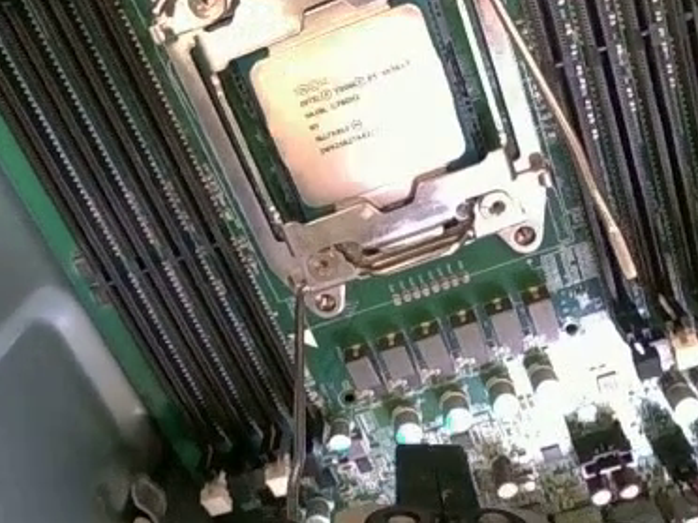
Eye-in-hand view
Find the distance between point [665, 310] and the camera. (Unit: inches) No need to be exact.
7 in, roughly.

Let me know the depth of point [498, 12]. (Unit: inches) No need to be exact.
The camera is 7 in from point [498, 12].

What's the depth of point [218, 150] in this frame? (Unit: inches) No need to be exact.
Maybe 7 in.

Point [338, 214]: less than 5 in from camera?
nope

